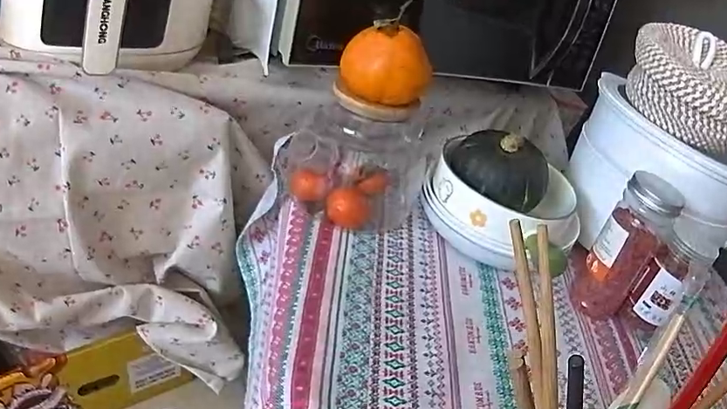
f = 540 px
The straight-line distance between the white pot at pixel (621, 143) and the green squash at pixel (496, 162) is 5.9 inches.
The green squash at pixel (496, 162) is roughly 4.0 inches across.
Relative to the camera, the white pot at pixel (621, 143) sits at a depth of 20.2 inches.
The depth of the green squash at pixel (496, 162) is 19.6 inches.
